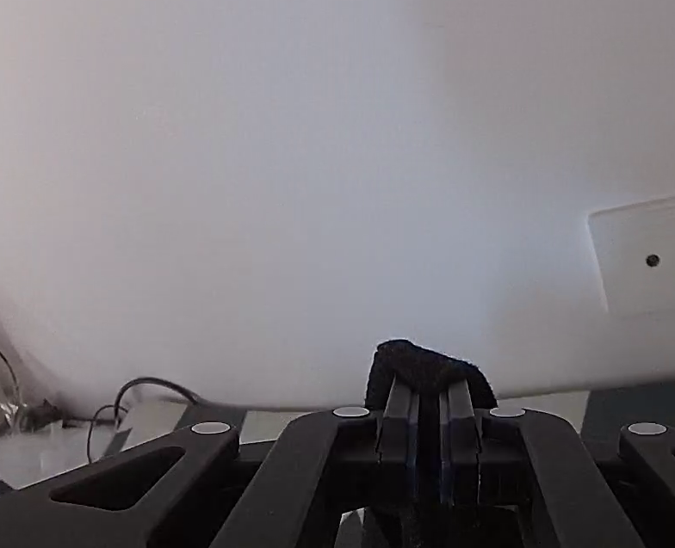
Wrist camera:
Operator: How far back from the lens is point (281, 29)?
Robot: Depth: 47.2 centimeters.
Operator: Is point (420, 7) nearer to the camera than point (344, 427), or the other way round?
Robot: Looks like point (344, 427).
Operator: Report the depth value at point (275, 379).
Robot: Approximately 66.3 centimeters.
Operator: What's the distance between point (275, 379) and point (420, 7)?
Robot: Around 40.1 centimeters, point to point.
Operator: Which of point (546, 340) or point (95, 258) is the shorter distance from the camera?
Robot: Point (546, 340) is nearer the lens.
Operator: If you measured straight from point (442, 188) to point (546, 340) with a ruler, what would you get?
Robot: It's about 15.4 centimeters.
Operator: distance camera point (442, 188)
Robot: The camera is 48.6 centimeters from point (442, 188).
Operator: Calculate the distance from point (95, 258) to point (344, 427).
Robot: Around 65.6 centimeters.
